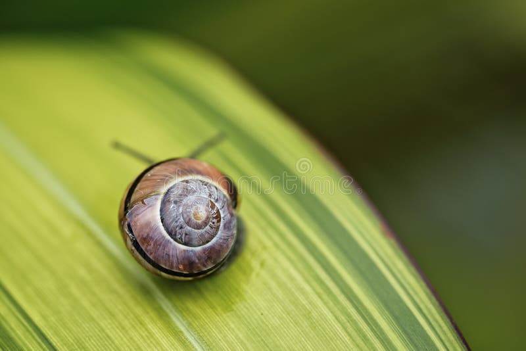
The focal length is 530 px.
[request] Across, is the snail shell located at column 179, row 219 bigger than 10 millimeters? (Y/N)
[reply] Y
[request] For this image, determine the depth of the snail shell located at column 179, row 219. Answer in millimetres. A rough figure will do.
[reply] Roughly 87 millimeters
